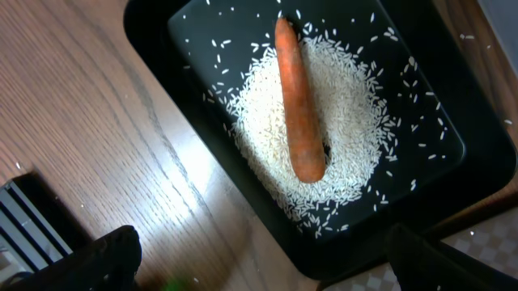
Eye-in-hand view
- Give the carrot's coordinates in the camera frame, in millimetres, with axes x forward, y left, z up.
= [210, -34, 14]
